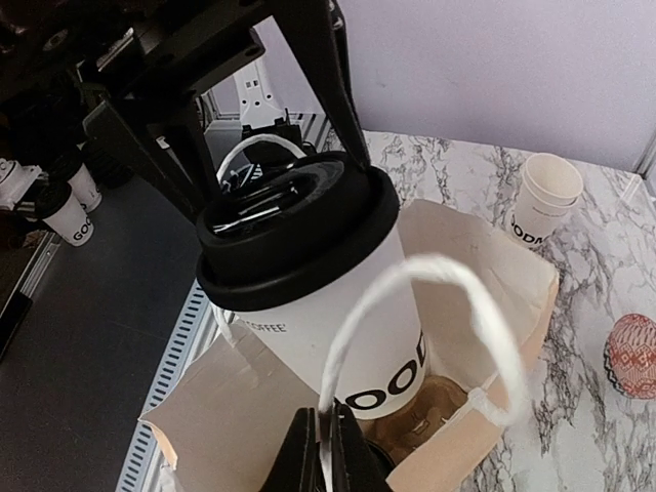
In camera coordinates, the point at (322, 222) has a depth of 4.3 inches.
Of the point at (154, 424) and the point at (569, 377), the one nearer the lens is the point at (154, 424).
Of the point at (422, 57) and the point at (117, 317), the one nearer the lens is the point at (117, 317).
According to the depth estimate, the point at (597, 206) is 20.0 inches from the camera.
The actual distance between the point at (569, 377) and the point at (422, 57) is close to 22.6 inches.
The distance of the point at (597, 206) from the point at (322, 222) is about 25.5 inches.
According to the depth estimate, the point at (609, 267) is 17.1 inches from the camera.
